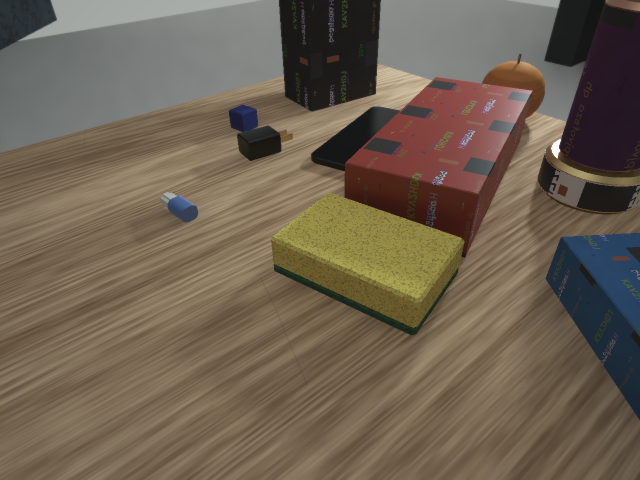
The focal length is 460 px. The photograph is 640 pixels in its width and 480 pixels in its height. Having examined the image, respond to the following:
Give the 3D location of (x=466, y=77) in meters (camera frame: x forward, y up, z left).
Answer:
(2.863, 1.012, -0.912)

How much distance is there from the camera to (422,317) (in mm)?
283

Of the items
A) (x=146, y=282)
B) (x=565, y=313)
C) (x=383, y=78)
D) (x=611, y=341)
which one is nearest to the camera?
(x=611, y=341)

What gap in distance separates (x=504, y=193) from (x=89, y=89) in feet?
9.902

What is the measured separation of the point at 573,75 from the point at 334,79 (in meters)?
2.883

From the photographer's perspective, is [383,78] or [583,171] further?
[383,78]

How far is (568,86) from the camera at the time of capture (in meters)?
2.700

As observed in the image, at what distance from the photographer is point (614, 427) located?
9.22 inches

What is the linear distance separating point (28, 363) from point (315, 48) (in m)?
0.427

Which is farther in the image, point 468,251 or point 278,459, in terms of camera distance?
point 468,251

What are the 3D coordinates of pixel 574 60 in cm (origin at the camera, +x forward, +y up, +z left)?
(296.6, 115.8, -164.2)

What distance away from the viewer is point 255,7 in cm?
471.6

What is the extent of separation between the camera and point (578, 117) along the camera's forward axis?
1.193ft

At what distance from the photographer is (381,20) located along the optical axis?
13.584ft

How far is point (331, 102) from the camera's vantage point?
0.584 meters

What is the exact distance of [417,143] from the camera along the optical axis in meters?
0.372

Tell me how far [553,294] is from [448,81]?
10.72 inches

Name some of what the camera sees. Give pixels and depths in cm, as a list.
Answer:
- box [441, 156]: 35.3 cm
- cube [243, 118]: 51.8 cm
